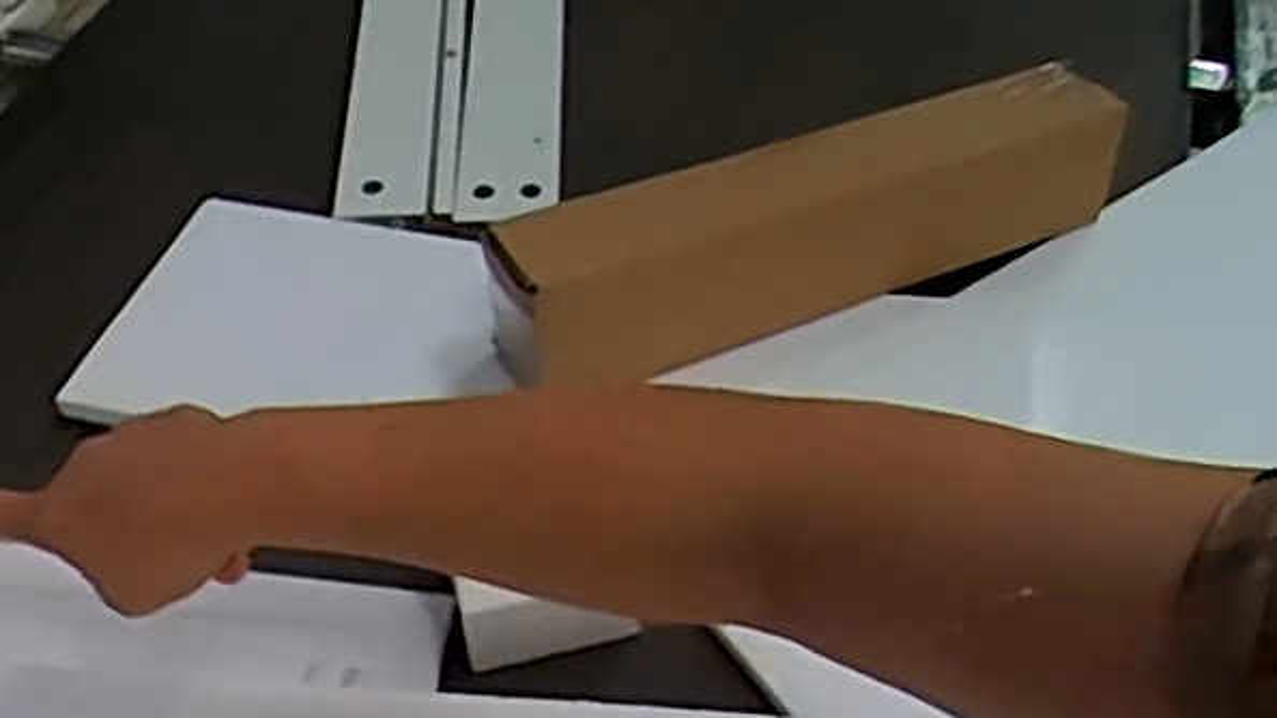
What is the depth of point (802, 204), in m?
0.755
